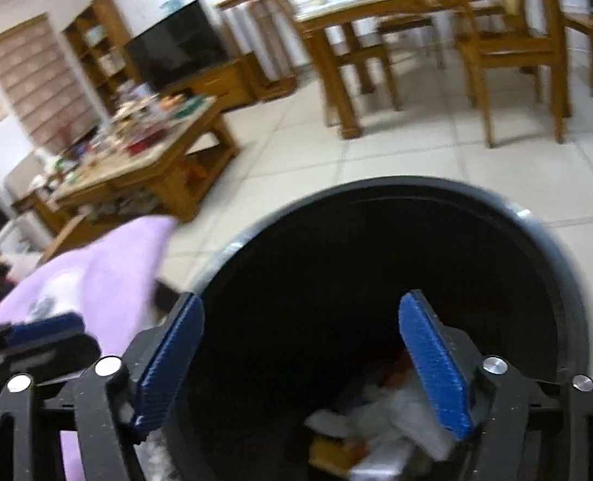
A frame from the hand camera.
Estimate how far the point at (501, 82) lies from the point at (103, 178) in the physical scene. 2.6m
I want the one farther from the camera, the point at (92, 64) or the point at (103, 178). The point at (92, 64)
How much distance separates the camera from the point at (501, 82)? 1.7m
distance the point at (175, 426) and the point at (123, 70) 4.2m
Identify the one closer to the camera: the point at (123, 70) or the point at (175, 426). The point at (175, 426)
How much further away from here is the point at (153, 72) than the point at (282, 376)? 2.8m
